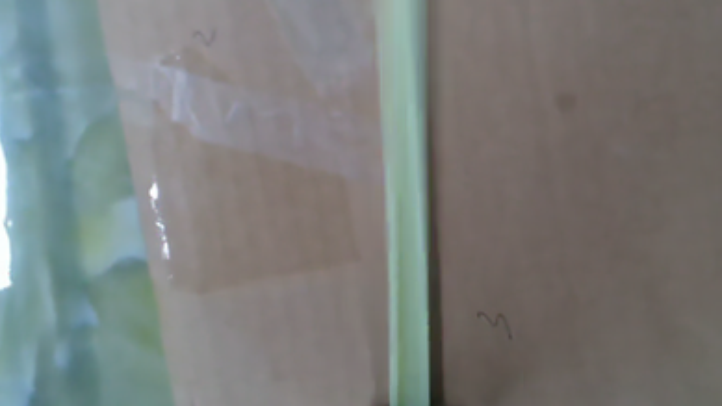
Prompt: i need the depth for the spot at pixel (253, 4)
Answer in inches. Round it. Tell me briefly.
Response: The depth is 10 inches.

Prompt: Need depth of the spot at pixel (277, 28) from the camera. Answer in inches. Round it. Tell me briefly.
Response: Roughly 10 inches.

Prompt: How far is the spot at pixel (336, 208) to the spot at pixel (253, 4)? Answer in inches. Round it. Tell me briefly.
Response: approx 3 inches

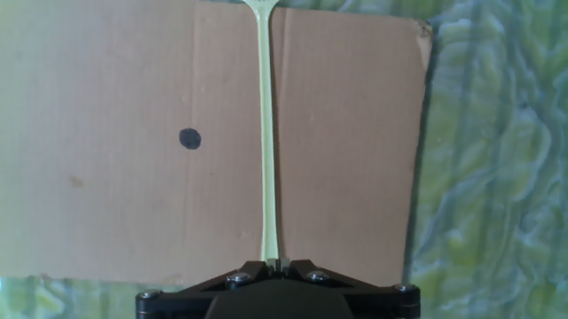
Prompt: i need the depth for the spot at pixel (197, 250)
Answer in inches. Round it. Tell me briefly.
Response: The depth is 17 inches.

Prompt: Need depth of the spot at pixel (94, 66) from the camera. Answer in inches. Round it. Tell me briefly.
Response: Roughly 15 inches.

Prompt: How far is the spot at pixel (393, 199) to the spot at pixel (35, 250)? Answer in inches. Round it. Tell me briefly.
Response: approx 15 inches

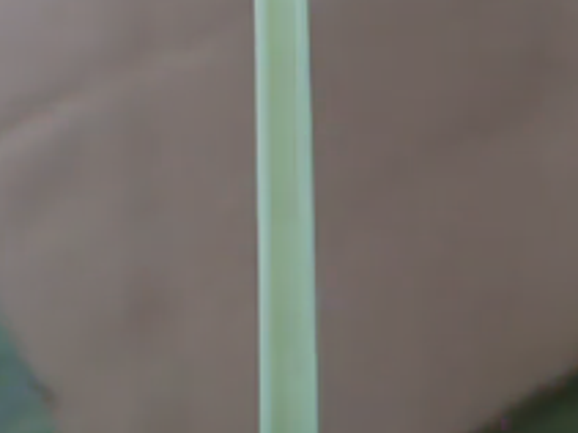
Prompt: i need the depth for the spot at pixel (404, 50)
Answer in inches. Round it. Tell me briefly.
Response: The depth is 18 inches.

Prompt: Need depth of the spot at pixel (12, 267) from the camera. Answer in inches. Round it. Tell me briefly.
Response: Roughly 18 inches.

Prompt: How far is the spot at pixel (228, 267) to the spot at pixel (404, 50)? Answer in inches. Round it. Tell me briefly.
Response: approx 4 inches

